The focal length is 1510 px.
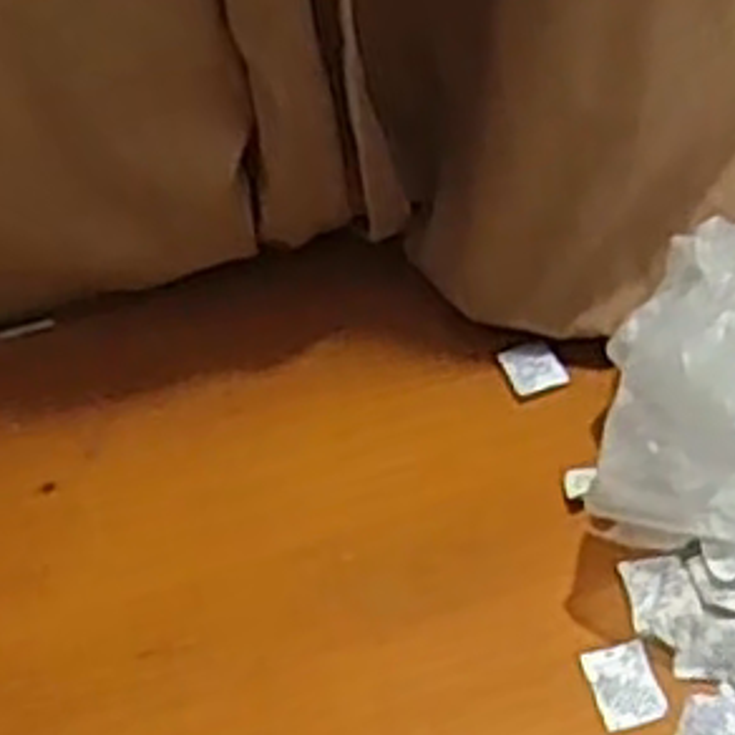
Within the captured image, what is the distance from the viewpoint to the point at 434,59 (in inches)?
29.59

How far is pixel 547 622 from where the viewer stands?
0.690 m

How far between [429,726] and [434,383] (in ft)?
0.660

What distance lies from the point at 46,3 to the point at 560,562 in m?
0.343

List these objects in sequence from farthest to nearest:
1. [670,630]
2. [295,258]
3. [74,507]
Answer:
1. [295,258]
2. [74,507]
3. [670,630]

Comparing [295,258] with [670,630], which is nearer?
[670,630]

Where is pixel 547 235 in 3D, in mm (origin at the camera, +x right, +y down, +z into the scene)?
(90, -65, 750)

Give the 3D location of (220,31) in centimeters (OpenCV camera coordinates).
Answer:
(-6.6, -15.2, 70.8)

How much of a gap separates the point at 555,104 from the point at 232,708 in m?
0.310

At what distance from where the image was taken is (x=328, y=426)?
0.783 m

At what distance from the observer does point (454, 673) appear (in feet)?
2.223

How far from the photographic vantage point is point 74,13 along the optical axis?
693mm

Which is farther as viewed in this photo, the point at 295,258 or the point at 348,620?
the point at 295,258

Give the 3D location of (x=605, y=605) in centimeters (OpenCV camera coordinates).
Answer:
(11.1, 11.1, 69.4)

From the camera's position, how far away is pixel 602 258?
75.9 cm

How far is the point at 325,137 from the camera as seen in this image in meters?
0.750

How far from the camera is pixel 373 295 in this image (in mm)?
841

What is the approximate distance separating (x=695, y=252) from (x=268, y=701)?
285 mm

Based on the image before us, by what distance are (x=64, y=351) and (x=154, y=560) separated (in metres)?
0.161

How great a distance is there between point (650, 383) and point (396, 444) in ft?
0.519

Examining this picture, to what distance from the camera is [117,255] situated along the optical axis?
31.19 inches

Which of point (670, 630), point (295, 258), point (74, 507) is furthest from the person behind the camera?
point (295, 258)
